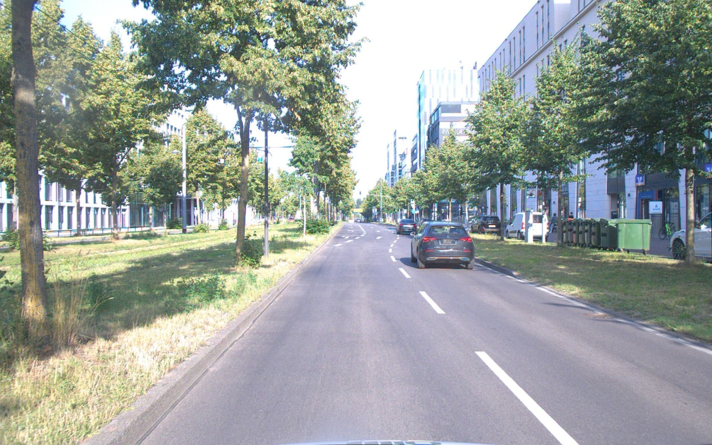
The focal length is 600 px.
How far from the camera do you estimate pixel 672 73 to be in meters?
14.4

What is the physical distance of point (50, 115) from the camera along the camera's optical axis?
27.0 metres

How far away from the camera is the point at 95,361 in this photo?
5474mm

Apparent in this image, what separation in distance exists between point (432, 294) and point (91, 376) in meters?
8.35

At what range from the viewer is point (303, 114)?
1755 cm

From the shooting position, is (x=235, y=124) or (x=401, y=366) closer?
(x=401, y=366)

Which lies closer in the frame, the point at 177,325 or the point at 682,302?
the point at 177,325

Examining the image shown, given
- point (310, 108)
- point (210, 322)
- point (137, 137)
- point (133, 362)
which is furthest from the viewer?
point (137, 137)

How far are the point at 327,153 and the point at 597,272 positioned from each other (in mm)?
30245

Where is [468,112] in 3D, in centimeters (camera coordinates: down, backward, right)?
(-611, -3590, 637)

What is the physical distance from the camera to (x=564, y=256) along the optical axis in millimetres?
20746

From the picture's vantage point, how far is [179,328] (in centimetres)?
712

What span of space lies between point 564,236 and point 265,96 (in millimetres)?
19302

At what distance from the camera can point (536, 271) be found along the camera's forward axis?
16.3m

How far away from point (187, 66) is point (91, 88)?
15.6 metres

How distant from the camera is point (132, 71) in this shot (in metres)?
14.5

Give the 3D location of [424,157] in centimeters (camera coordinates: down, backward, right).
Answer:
(-644, -6566, 686)

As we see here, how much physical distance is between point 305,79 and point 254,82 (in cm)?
119

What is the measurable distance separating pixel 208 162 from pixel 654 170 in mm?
42915

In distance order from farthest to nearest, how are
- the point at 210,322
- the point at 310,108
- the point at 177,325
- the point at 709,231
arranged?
the point at 709,231 → the point at 310,108 → the point at 210,322 → the point at 177,325

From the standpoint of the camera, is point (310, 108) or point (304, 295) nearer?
point (304, 295)

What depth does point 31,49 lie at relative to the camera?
5.68 m

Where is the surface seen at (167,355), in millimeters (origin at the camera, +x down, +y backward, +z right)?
(1253, -5769, -1869)
